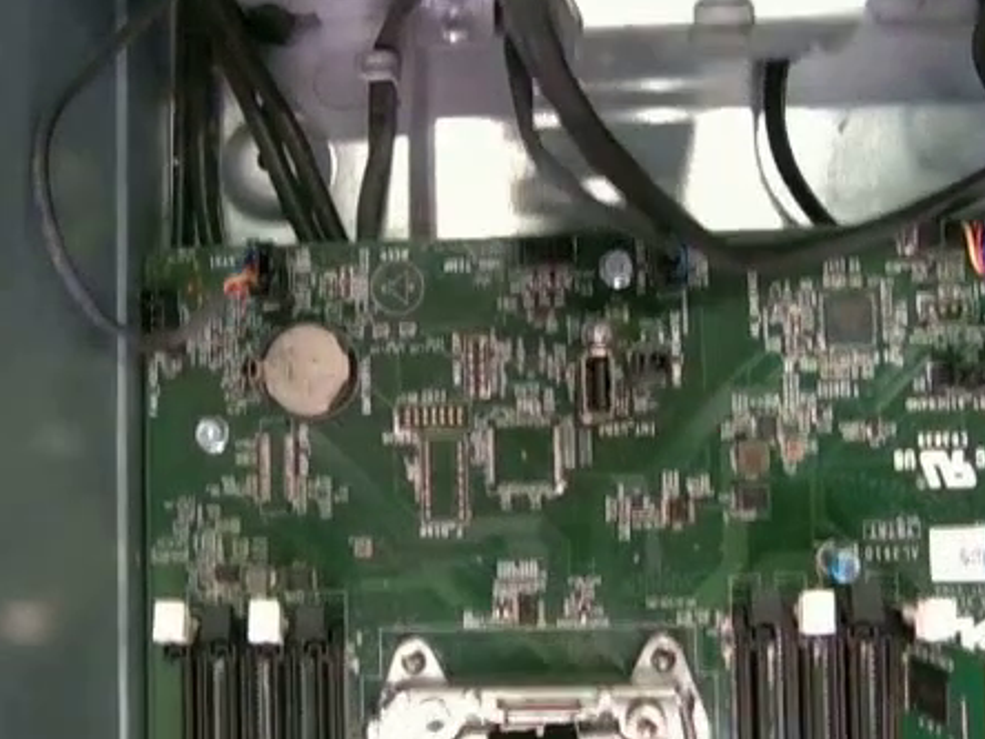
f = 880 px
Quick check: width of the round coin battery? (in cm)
Around 2 cm
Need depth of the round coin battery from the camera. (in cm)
Around 20 cm
